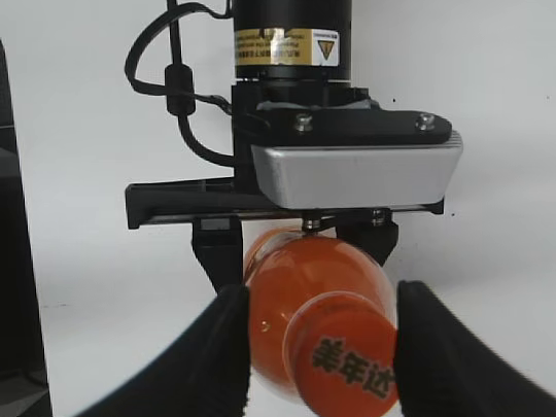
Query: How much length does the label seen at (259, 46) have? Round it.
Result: 0.05 m
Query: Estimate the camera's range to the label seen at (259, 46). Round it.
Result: 0.22 m
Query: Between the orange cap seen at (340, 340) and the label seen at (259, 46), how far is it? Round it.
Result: 0.15 m
